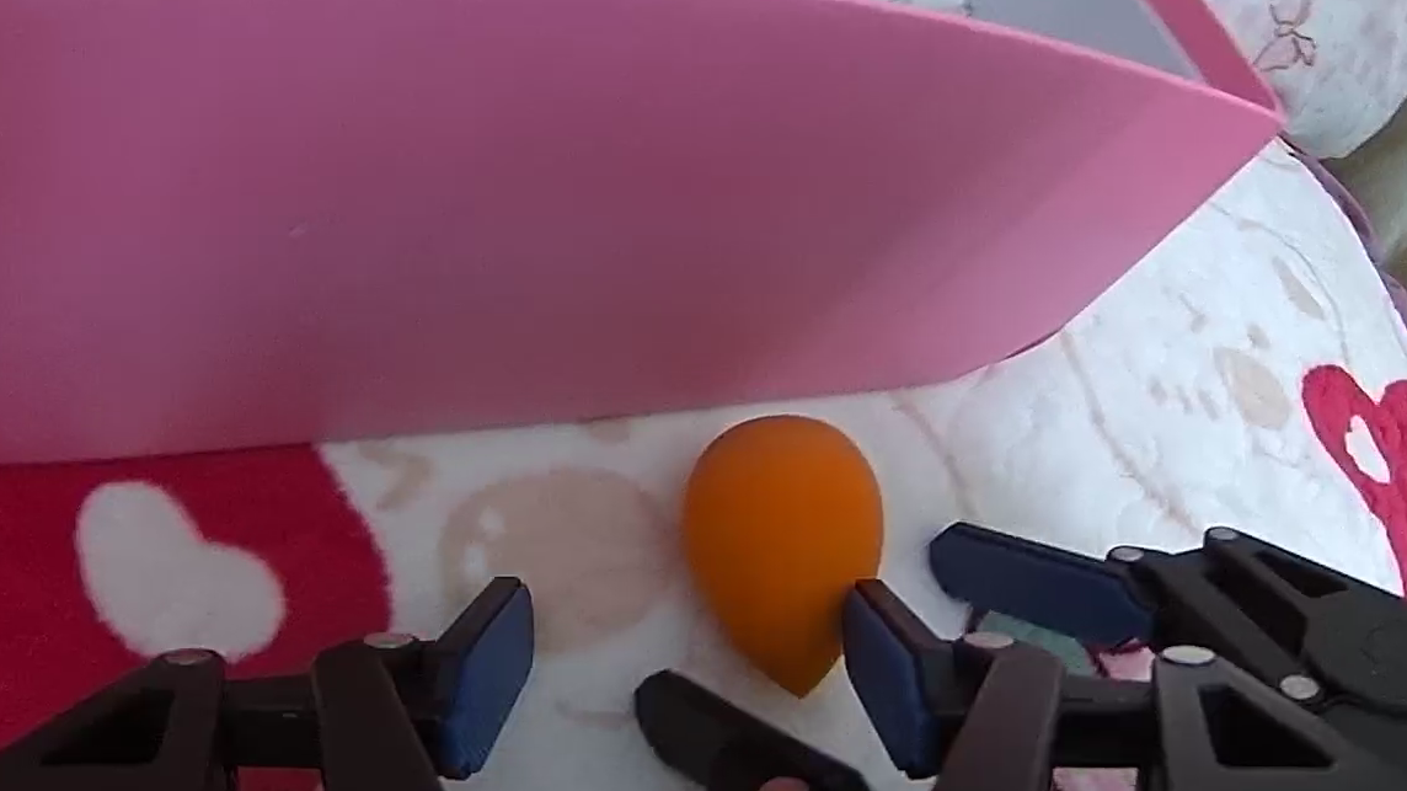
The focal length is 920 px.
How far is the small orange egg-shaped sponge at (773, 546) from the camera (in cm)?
17.1
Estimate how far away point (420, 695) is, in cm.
9.8
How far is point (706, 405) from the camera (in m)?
0.200
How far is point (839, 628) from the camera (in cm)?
15.6
